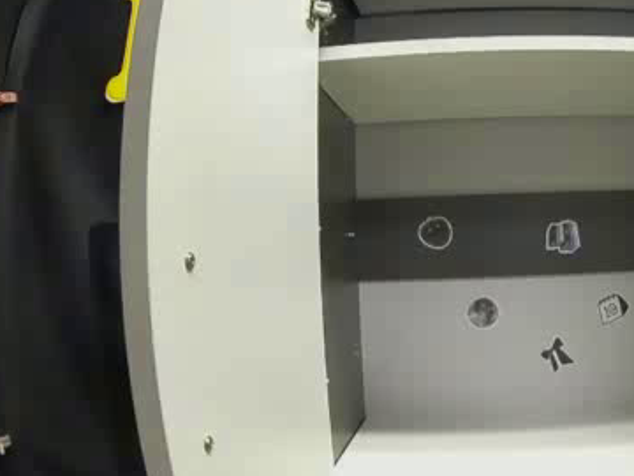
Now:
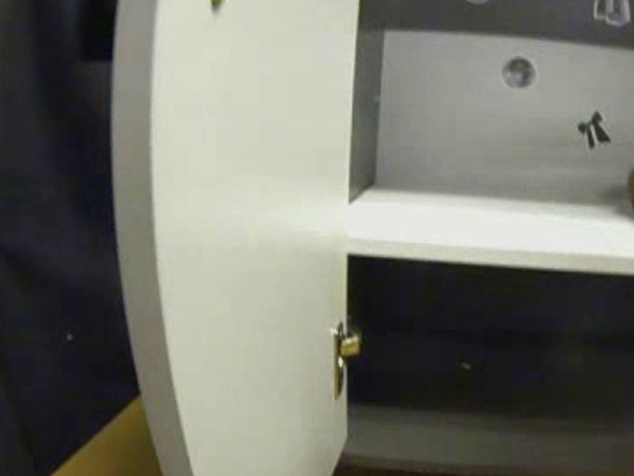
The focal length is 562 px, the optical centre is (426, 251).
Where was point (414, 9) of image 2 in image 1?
[382, 261]
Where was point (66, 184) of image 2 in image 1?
[85, 393]
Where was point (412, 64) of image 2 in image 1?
[385, 314]
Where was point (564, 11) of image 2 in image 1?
[519, 247]
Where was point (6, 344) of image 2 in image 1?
out of view
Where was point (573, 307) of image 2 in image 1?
out of view
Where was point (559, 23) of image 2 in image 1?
[515, 260]
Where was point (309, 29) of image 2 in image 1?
[283, 382]
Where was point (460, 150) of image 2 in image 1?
[438, 379]
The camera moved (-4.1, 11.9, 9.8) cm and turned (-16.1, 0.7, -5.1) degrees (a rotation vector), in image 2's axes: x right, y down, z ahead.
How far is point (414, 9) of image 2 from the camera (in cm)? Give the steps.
Match in image 1: (382, 261)
Lens distortion: too large to triangulate
Depth ≈ 60.8 cm
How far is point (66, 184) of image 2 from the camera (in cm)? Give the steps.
Match in image 1: (85, 393)
Lens distortion: too large to triangulate
Depth ≈ 82.0 cm
